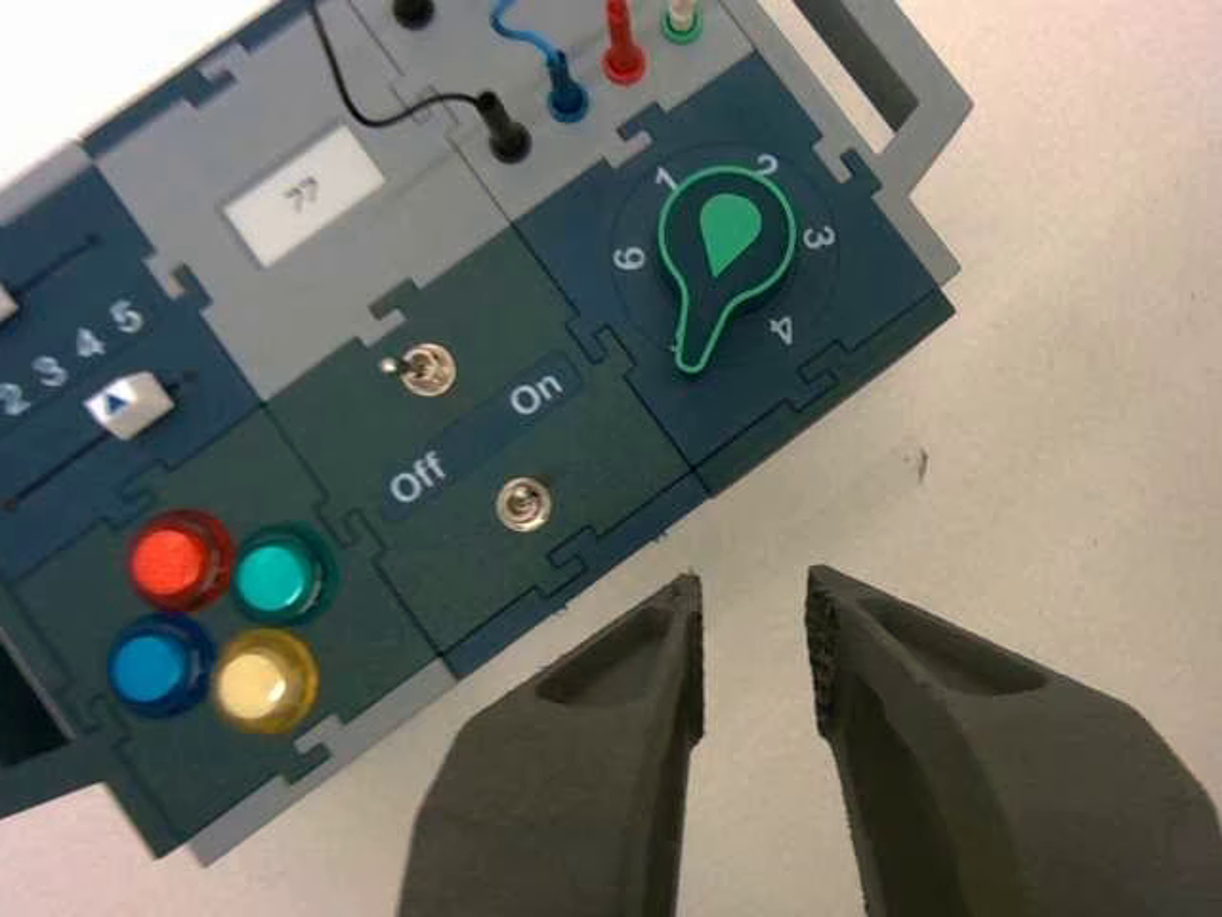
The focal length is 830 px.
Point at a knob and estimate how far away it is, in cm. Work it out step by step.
Position in the image: (728, 255)
Edges: (667, 270), (787, 270)
Span in the image = 787 − 667 = 120 px
Actual span ≈ 3.6 cm
Distance from the camera = focal length × actual span / span in the image = 830 × 3.6 / 120 = 24.9 cm
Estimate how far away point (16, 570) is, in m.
0.260
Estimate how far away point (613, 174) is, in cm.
26.9
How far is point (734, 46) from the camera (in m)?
0.271
